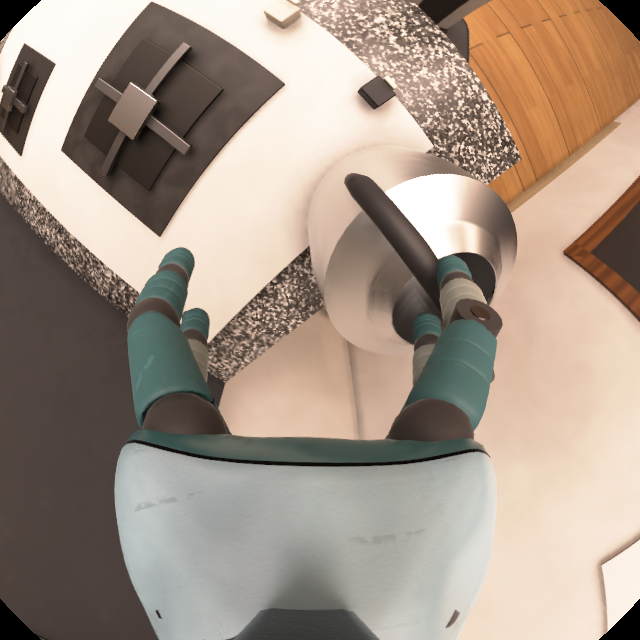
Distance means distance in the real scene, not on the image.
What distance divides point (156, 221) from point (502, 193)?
1.576 meters

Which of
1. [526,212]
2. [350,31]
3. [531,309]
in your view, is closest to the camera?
[350,31]

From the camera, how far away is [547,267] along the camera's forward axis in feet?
2.445

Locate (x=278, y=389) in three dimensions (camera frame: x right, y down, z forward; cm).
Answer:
(-13.8, 23.1, 82.0)

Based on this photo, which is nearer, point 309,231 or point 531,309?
point 309,231

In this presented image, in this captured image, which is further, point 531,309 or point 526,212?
point 526,212

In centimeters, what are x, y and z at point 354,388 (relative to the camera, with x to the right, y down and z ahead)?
(16.8, 33.4, 120.9)

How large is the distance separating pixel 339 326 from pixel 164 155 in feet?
1.038

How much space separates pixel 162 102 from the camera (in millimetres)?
197

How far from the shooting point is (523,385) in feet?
2.060

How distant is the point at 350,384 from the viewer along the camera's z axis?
3.989 ft

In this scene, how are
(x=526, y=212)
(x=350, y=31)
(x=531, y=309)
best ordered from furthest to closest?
(x=526, y=212)
(x=531, y=309)
(x=350, y=31)

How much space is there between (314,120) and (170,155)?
19.1 cm

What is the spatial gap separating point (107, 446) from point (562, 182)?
2.028 meters

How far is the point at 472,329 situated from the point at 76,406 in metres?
0.502

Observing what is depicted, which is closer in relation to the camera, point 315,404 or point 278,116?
point 278,116

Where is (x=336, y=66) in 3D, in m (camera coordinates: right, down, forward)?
(0.020, -0.300, 0.196)

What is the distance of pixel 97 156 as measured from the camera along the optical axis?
8.84 inches

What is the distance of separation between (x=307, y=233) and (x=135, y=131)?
281 millimetres

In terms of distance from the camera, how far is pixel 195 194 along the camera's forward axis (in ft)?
0.962

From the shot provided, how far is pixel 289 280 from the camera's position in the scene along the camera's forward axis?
1.311 feet

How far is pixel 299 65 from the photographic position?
194 millimetres

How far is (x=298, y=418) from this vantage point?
0.808m
